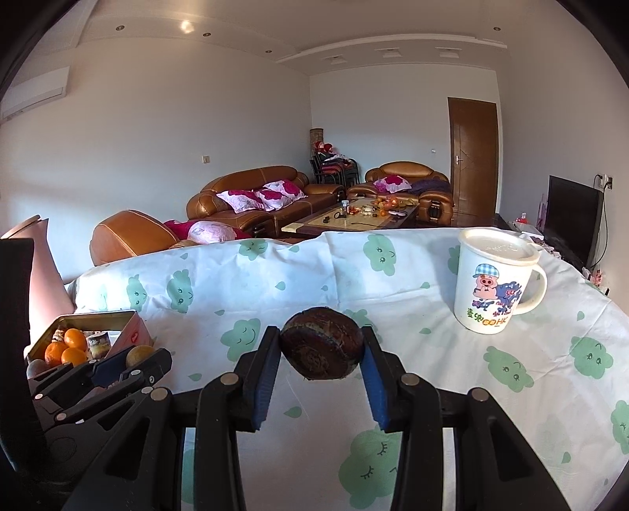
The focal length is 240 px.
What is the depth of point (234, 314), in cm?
28.9
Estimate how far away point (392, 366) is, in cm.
8.1
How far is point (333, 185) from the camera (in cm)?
358.7
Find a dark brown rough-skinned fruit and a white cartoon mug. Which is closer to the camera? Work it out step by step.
Dark brown rough-skinned fruit: at (319, 341), depth: about 9.7 cm
White cartoon mug: at (496, 263), depth: about 17.6 cm
Compare the depths: 9.7 < 17.6
Closer: dark brown rough-skinned fruit
